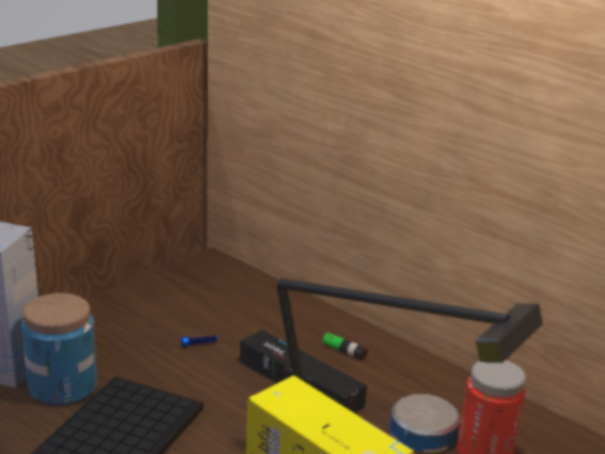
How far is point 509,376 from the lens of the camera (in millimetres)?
1135

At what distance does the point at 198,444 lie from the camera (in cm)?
118.6

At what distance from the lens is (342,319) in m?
1.48

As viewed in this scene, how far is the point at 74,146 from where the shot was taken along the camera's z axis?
56.19 inches

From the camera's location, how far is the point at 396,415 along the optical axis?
1.20 meters

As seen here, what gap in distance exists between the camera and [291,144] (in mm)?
1474

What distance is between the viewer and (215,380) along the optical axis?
1.31 metres
